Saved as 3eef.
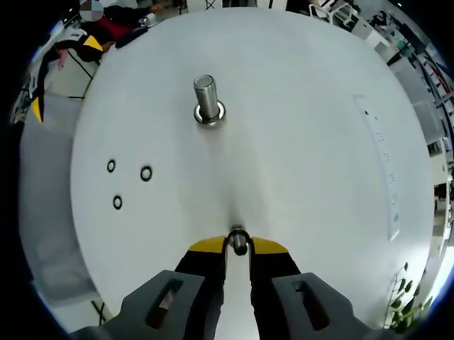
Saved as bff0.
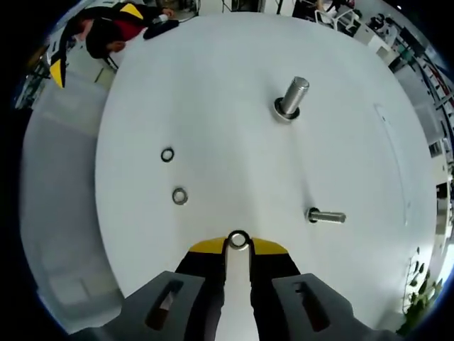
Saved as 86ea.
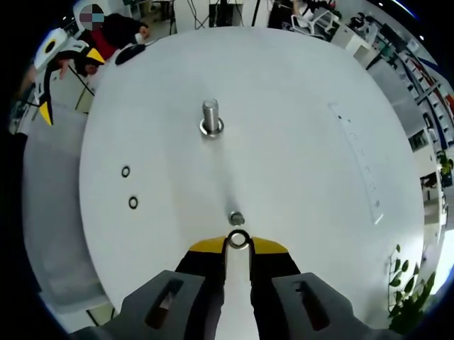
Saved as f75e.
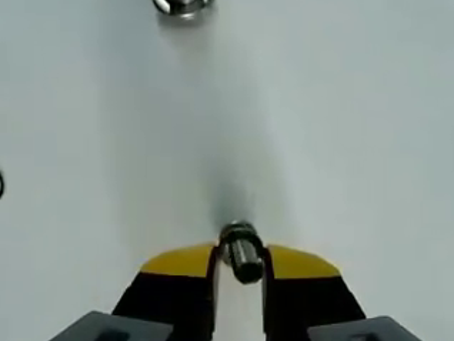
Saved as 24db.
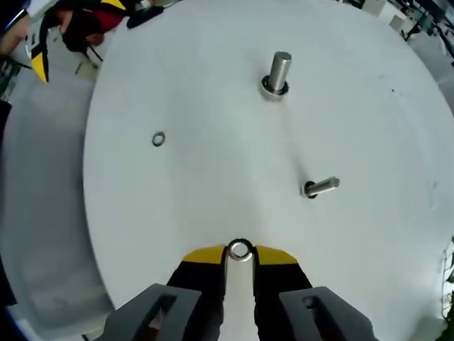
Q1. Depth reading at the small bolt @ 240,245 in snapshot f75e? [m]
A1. 0.121 m.

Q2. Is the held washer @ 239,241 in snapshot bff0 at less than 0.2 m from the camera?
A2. Yep.

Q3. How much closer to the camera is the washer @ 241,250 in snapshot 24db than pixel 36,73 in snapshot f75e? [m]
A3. 0.037 m.

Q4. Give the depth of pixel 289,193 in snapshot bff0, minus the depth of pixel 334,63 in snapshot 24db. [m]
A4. -0.059 m.

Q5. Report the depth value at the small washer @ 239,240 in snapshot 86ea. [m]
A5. 0.118 m.

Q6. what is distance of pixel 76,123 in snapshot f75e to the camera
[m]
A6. 0.154 m.

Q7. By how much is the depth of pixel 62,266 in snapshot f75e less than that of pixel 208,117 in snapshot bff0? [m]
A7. 0.031 m.

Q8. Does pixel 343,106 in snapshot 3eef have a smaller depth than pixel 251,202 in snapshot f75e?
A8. Nope.

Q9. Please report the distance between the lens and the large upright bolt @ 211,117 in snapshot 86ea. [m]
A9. 0.177 m.

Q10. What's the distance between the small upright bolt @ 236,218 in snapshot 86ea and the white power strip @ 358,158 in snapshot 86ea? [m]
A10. 0.286 m.

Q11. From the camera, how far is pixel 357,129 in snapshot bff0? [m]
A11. 0.184 m.

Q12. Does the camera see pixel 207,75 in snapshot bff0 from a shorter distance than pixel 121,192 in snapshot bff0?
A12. Nope.

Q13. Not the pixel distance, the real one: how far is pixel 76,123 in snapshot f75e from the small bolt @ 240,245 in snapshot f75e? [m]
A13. 0.110 m.

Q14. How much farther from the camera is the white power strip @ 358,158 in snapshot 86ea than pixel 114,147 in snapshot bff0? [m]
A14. 0.068 m.

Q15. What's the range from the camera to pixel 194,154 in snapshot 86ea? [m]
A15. 0.215 m.

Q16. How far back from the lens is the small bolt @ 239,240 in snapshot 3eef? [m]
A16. 0.118 m.

